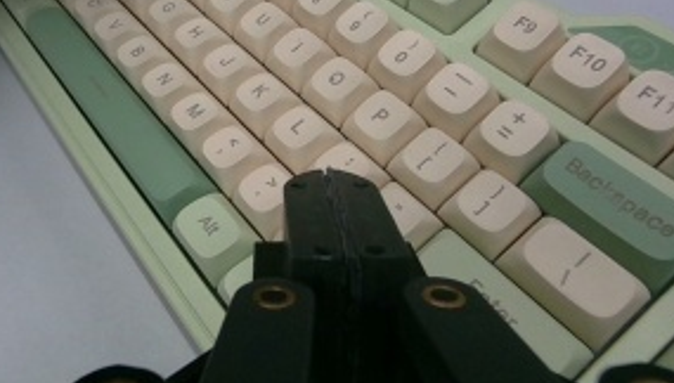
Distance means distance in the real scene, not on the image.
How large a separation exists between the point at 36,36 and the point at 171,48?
0.060m

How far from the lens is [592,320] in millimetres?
115

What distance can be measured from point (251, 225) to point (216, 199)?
12 millimetres

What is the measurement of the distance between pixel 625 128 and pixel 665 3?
0.094 metres

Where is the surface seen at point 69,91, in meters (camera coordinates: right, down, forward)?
(-0.095, -0.036, 0.172)

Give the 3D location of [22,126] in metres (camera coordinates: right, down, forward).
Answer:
(-0.129, -0.027, 0.197)

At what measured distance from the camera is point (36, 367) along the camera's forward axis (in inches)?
5.83

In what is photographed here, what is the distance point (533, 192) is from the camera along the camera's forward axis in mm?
132

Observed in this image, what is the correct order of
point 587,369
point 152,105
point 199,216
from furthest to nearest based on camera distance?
point 152,105 > point 199,216 > point 587,369

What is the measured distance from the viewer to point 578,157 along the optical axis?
0.424 ft

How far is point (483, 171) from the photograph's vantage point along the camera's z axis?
136 millimetres

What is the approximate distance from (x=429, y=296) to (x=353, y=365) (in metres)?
0.016

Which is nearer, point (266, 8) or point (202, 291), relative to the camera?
point (202, 291)

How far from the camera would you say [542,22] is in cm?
14.7

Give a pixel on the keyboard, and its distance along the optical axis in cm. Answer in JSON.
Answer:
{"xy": [348, 62], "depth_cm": 15.6}

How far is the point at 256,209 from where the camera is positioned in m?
0.137

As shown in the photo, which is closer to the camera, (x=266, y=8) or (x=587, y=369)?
(x=587, y=369)

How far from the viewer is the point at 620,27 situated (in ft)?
0.506
